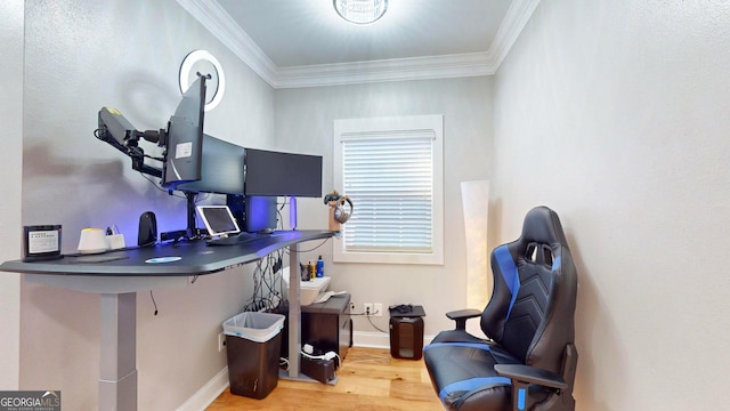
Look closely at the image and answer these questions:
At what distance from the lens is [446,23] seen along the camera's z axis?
2.12 m

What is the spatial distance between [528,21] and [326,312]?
2.55m

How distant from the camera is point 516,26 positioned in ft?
6.64

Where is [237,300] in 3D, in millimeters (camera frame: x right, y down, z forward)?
(-1010, 756, 2221)

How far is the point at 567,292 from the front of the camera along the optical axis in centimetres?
112

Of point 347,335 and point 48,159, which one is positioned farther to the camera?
point 347,335

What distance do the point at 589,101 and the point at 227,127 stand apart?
226 cm

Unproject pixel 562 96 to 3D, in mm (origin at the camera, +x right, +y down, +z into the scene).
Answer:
(1028, -566, 1452)

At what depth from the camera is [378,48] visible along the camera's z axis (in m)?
2.43

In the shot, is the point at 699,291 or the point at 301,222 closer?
the point at 699,291

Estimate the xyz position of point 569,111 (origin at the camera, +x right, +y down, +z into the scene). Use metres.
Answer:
(1.02, -0.47, 1.39)

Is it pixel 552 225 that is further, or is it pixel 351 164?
pixel 351 164

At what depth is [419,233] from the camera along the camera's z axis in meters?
2.73

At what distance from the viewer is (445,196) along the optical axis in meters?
2.67

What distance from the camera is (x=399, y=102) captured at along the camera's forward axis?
2.73 metres

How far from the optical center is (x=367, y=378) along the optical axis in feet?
7.07

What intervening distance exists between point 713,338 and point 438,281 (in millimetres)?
1983

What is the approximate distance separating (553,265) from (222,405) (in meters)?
2.14

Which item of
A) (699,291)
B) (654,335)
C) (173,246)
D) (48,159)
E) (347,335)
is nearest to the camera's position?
(699,291)

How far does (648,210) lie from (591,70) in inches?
27.1

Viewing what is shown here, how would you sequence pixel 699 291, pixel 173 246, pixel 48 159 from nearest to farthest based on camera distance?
1. pixel 699 291
2. pixel 48 159
3. pixel 173 246

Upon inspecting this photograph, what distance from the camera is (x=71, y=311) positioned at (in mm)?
1123

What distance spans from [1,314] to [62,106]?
0.78 meters
